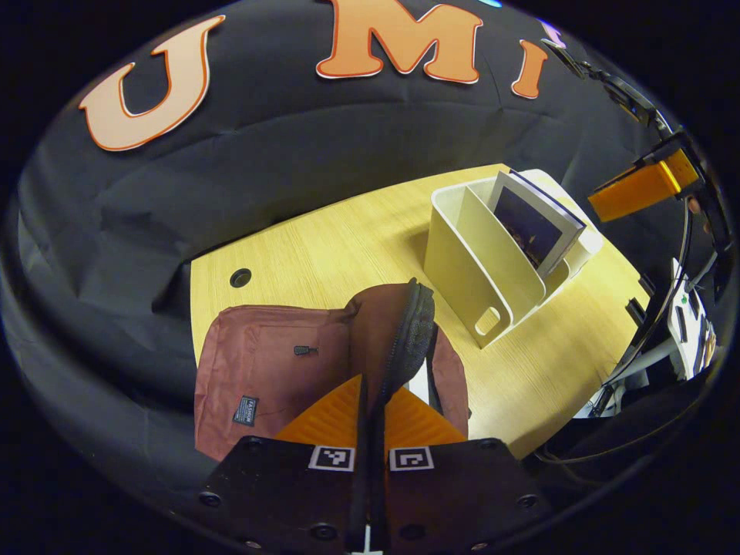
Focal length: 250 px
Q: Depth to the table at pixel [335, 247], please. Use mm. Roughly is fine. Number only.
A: 545
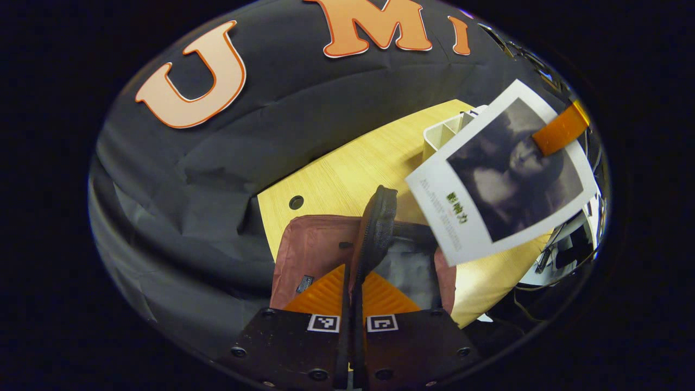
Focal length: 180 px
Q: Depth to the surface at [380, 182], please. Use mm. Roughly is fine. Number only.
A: 525
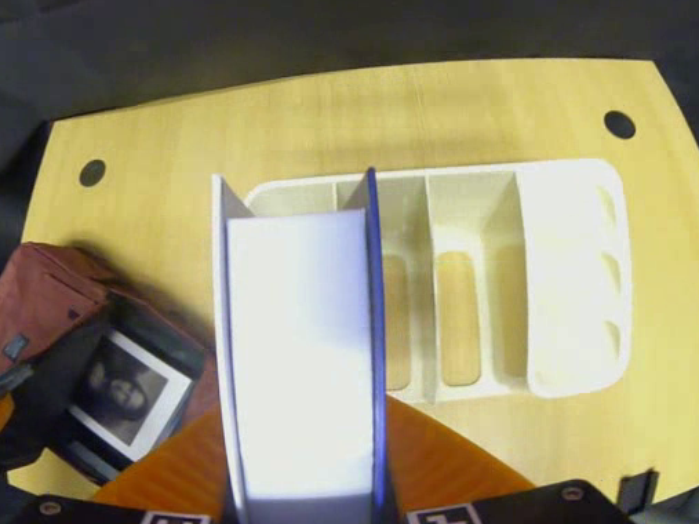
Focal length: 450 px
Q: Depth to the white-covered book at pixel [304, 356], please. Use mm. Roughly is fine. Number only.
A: 102
